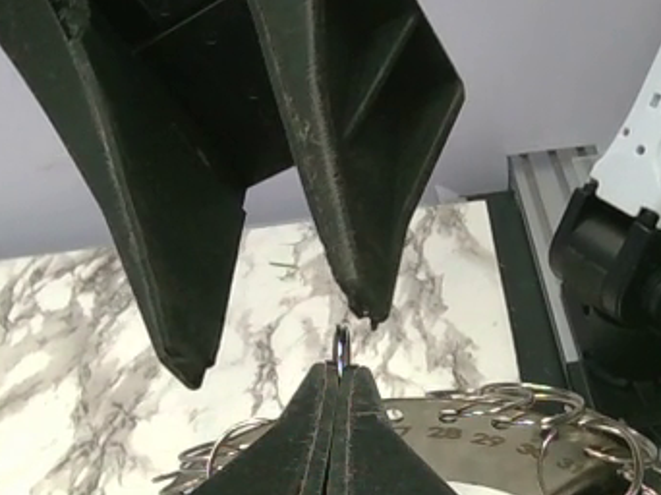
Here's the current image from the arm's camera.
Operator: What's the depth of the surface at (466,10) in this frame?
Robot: Approximately 70.3 centimeters
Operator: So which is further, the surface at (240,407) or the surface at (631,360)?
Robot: The surface at (240,407)
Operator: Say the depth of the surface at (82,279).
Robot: Approximately 77.7 centimeters
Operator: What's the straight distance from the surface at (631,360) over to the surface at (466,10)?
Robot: Approximately 36.3 centimeters
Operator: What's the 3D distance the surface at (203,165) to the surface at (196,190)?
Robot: Approximately 1.2 centimeters
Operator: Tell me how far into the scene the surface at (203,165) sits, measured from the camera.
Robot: Approximately 20.3 centimeters
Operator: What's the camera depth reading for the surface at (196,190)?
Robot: Approximately 19.3 centimeters
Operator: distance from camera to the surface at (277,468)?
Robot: Approximately 9.2 centimeters
